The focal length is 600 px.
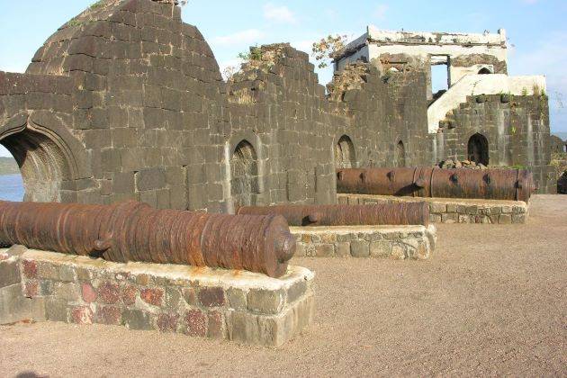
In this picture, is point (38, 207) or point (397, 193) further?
point (397, 193)

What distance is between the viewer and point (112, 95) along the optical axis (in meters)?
8.45

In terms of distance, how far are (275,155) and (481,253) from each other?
5.14 meters

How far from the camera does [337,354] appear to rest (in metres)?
4.72

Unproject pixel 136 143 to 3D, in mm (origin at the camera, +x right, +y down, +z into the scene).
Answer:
(-2177, -672, 8844)

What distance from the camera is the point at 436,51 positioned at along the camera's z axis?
1126 inches

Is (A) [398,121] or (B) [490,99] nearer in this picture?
(A) [398,121]

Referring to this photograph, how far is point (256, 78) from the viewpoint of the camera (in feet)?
41.7

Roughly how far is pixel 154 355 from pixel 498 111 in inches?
921

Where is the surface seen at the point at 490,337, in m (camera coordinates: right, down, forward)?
(1.78, 1.27, 5.12)

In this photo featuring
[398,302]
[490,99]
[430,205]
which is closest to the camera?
[398,302]

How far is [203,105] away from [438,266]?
16.2 ft

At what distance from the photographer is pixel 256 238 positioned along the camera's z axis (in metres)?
4.91

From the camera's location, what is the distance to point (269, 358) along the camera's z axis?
15.0ft

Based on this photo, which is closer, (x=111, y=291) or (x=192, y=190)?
(x=111, y=291)

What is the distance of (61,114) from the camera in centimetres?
772

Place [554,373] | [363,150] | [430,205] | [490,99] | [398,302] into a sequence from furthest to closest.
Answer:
[490,99] > [363,150] > [430,205] > [398,302] > [554,373]

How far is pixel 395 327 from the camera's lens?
5516mm

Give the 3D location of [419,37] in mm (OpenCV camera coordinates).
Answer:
(6430, -7151, 28188)

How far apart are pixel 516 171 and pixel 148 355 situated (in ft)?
32.5

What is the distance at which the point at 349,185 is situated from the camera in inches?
589

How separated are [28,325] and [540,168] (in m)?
24.2

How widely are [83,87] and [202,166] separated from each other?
9.62ft
